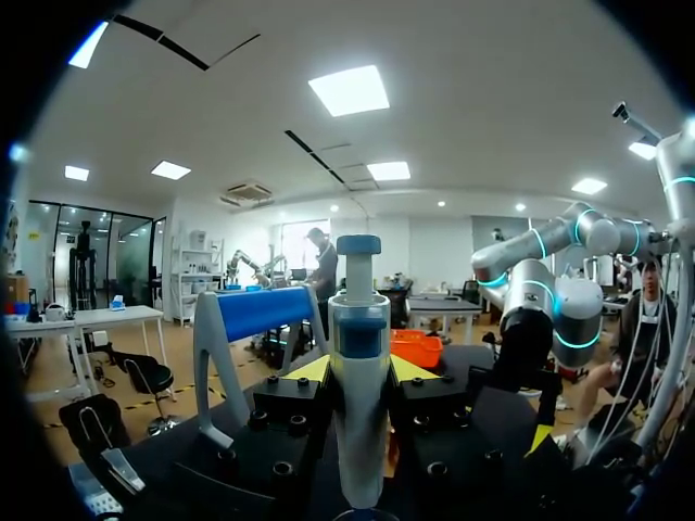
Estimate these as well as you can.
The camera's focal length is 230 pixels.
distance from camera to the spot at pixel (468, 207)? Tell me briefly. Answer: That's 459 centimetres.
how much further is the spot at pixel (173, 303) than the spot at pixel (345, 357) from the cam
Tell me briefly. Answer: It's 339 centimetres deeper.
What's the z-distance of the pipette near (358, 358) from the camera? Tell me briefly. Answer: It's roughly 9 centimetres from the lens.
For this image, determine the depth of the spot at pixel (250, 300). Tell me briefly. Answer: About 33 centimetres.
